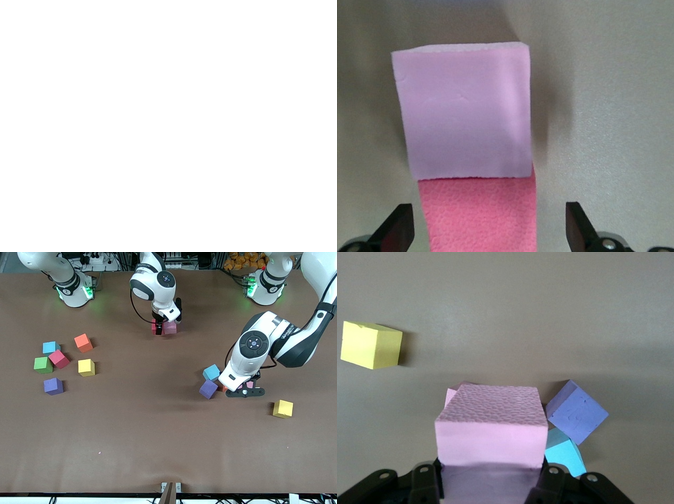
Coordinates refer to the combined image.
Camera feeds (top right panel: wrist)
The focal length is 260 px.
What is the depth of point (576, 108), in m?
0.177
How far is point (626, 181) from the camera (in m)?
0.189
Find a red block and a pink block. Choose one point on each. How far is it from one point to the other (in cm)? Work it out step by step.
Red block: at (479, 224), depth ≈ 13.4 cm
Pink block: at (462, 111), depth ≈ 11.8 cm
Offset across the image ≈ 5.9 cm
Depth offset = 13.4 - 11.8 = 1.6 cm
Total distance = √(offset across the image² + depth offset²) = √(5.9² + 1.6²) = 6.1 cm
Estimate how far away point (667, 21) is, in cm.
15.9
